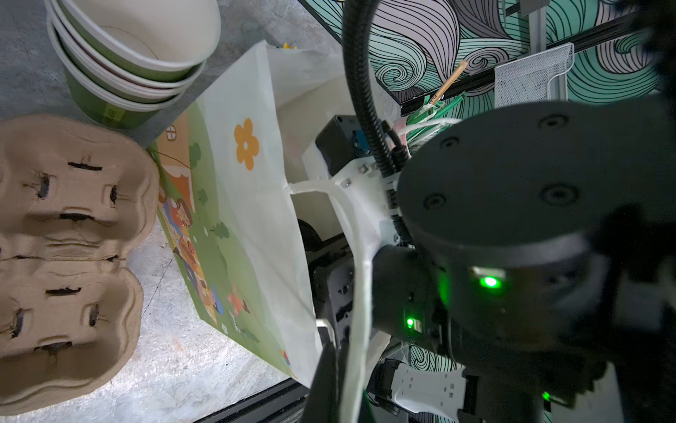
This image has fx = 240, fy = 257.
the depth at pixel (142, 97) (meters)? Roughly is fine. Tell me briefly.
Looking through the camera, pixel (142, 97) is about 0.19 m away.
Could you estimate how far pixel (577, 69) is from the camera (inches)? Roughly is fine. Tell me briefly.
The depth of pixel (577, 69) is 24 in.
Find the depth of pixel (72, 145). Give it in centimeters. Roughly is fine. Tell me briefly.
Pixel (72, 145) has a depth from the camera of 21 cm.
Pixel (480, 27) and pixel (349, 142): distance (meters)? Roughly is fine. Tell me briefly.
The straight-line distance between pixel (480, 27) and pixel (349, 142) is 0.70 m.
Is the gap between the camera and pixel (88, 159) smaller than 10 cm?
no
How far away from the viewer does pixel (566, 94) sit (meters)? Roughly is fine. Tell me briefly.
The camera sees pixel (566, 94) at a depth of 0.58 m.
